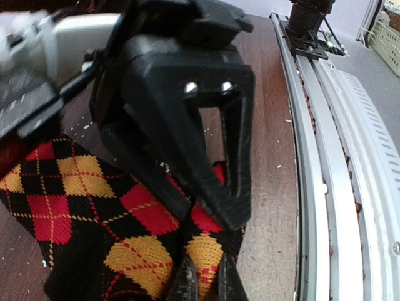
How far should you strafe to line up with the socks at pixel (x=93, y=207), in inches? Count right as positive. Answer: -2.7
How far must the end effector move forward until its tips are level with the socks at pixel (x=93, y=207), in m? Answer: 0.026
